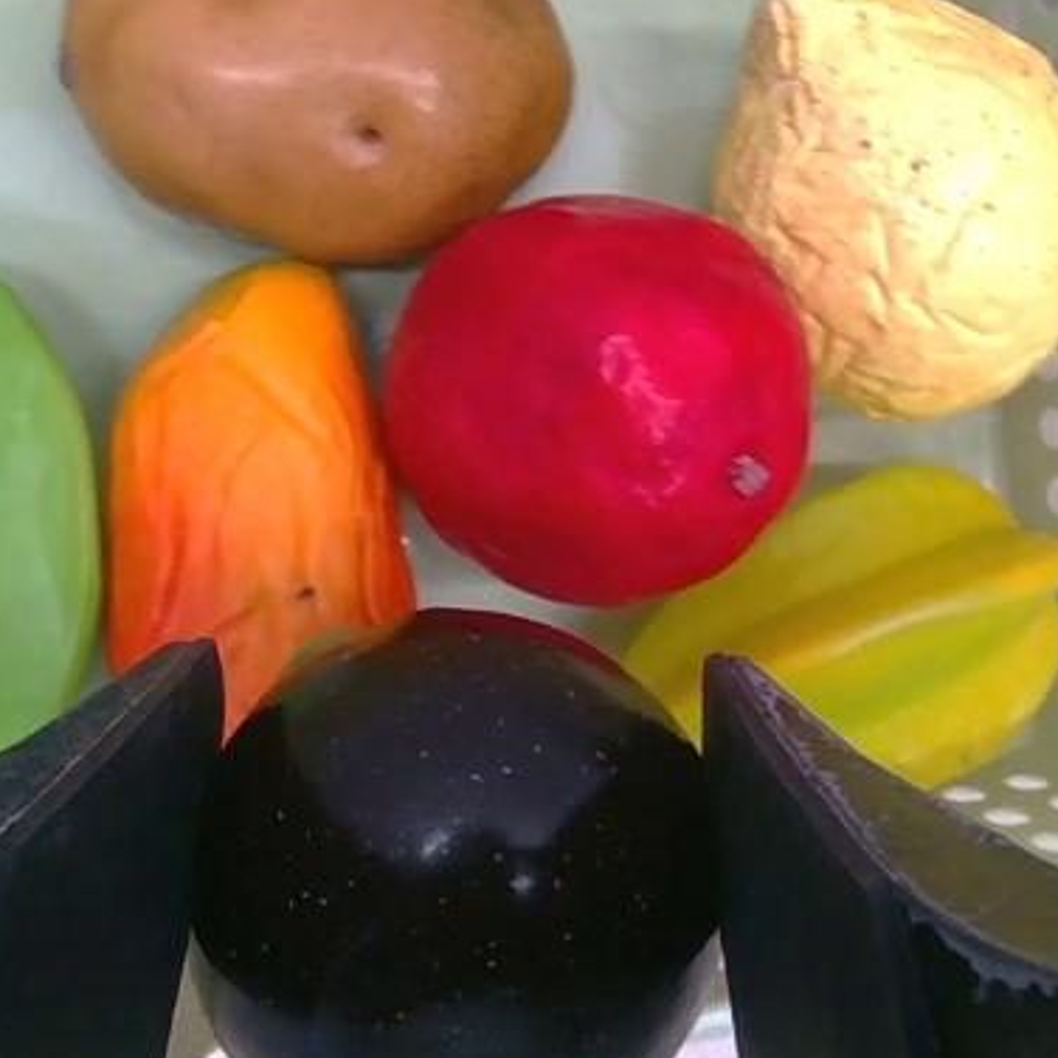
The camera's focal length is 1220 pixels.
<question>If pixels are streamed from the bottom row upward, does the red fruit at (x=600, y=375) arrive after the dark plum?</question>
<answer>yes</answer>
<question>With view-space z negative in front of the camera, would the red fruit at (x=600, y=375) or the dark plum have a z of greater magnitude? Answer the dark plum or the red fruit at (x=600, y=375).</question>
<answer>the red fruit</answer>
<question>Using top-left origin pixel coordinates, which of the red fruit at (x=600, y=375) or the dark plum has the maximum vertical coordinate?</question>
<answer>the dark plum</answer>
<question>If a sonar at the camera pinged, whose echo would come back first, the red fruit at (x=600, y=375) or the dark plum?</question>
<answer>the dark plum</answer>
